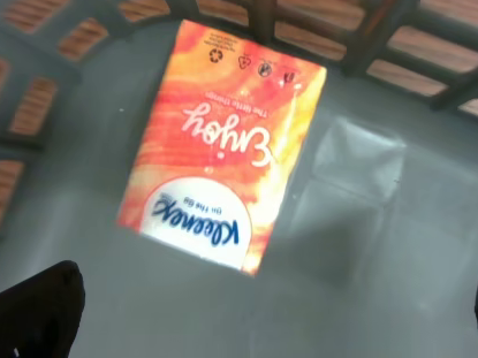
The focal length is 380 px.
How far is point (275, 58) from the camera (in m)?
0.131
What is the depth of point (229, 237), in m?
0.126
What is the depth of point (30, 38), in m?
0.115
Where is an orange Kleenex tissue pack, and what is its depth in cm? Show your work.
Pixel: (239, 93)
Edge pixels: (184, 250), (256, 43)
Apparent span = √((256 − 184)² + (250 − 43)²) = 219 px
True span ≈ 7.5 cm
Depth = focal length × true span ÷ apparent span = 380 × 7.5 ÷ 219 = 13.0 cm
